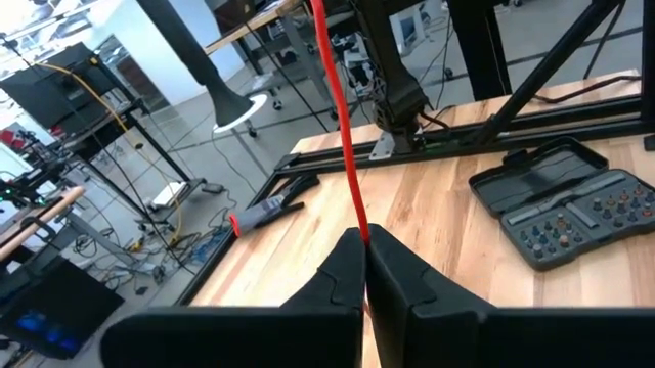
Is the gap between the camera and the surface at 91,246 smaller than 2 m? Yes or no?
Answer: No
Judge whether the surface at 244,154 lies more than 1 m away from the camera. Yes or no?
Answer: Yes
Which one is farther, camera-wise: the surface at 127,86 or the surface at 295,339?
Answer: The surface at 127,86
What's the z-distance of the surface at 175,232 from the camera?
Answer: 2.87 m
